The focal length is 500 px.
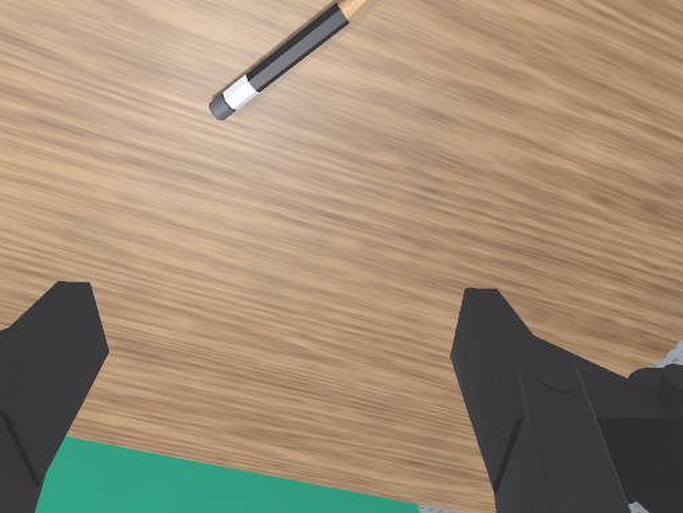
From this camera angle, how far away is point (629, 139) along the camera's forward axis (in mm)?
277

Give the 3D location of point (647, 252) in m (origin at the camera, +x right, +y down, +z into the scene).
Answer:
(0.194, -0.003, 0.324)

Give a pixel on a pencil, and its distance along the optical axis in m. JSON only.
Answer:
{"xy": [290, 53], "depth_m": 0.232}

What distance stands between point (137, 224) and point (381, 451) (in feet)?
0.939

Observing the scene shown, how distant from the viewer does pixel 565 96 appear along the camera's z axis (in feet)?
0.858

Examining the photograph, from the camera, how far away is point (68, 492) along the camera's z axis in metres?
0.516

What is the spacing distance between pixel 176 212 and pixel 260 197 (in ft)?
0.169

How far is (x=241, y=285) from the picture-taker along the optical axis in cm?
32.6

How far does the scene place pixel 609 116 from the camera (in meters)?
0.269

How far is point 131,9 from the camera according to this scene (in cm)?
22.6

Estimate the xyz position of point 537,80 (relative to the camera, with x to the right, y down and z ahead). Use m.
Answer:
(0.100, -0.090, 0.256)

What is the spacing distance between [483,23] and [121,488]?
1.854 feet

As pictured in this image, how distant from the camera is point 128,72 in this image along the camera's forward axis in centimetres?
24.3

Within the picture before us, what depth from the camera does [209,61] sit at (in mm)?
242

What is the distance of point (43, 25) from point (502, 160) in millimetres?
245
